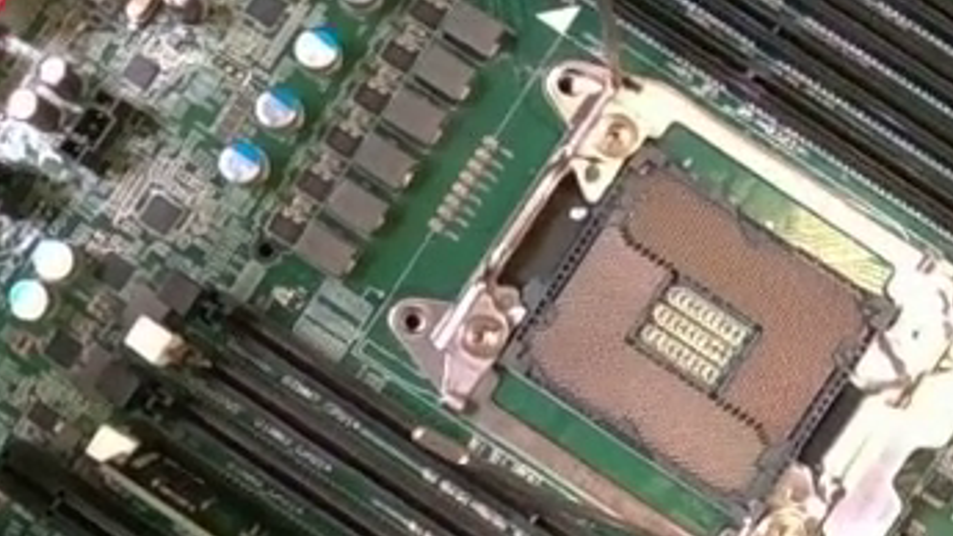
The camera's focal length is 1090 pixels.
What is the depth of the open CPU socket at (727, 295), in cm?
21.5
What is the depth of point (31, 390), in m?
0.221
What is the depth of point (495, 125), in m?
0.216
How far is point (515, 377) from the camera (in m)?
0.216
